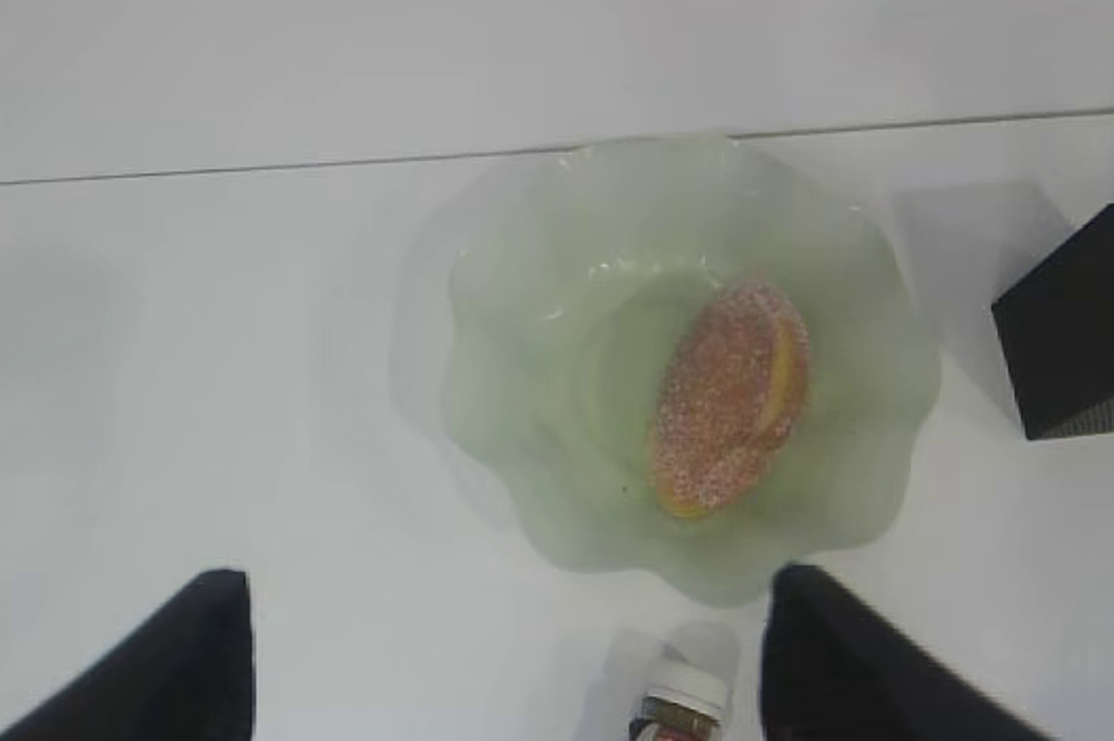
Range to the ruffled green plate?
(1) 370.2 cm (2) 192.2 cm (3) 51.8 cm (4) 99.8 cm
3
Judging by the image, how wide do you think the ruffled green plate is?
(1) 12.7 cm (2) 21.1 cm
2
